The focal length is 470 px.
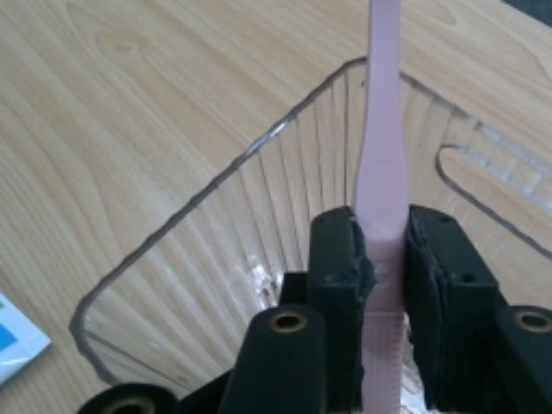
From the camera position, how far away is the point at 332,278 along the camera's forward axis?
0.247 ft

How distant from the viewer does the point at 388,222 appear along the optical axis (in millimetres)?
91

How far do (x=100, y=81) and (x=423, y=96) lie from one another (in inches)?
7.28

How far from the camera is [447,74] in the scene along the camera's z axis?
26.5 cm

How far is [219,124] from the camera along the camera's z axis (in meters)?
0.261

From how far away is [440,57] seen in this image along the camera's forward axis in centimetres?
27.2

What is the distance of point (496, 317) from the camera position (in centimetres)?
6.8

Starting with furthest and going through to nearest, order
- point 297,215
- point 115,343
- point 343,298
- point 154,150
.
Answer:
point 154,150, point 297,215, point 115,343, point 343,298

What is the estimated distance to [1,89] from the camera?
0.291m

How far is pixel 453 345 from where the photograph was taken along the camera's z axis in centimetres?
7.2

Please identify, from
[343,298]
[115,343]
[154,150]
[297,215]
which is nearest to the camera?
[343,298]

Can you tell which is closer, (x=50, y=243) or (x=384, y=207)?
(x=384, y=207)

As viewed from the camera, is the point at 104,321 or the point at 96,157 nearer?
the point at 104,321

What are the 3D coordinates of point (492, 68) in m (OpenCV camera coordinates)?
(0.127, -0.082, 0.264)

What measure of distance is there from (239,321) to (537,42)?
0.242 m

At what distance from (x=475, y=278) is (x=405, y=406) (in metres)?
0.123

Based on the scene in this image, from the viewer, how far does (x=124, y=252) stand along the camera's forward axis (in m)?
0.226

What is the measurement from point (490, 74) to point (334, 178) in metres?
0.117

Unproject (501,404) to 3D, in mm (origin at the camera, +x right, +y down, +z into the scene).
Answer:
(34, 30, 67)

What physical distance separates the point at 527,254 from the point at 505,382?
0.161m

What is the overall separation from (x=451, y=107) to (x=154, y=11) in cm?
19.8

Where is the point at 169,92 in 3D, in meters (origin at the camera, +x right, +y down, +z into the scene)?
(-0.059, -0.065, 0.278)

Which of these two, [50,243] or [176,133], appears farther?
[176,133]
